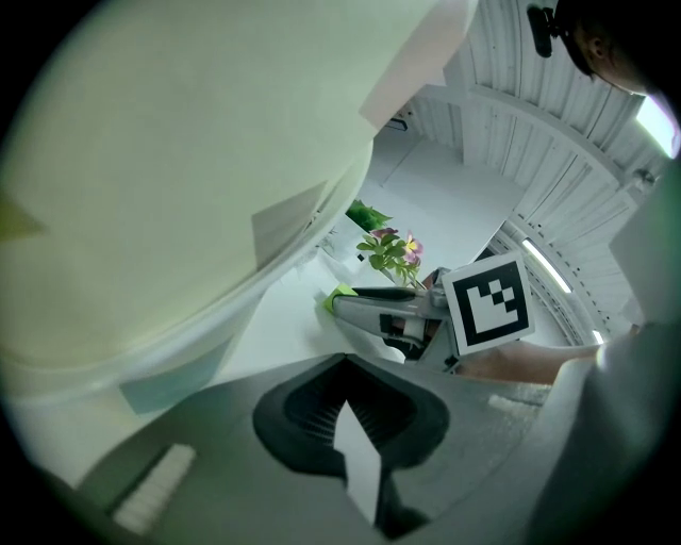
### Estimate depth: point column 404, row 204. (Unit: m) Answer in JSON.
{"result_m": 2.28}

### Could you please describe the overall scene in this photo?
This is a wide, fisheye view from a gripper, with its dark grey body and black opening at the bottom and a large, pale, smooth curved object filling the upper left. Near the middle are another gripper-like device carrying a black and white square marker, a person's arm, and a plant with pink and yellow flowers. A white ribbed ceiling with bright lights is visible on the right, and part of a person's head shows in the top right corner.

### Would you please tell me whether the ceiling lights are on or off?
The ceiling lights are on.

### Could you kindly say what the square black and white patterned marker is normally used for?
Helping cameras track position and orientation.

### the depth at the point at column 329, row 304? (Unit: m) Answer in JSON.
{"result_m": 0.20}

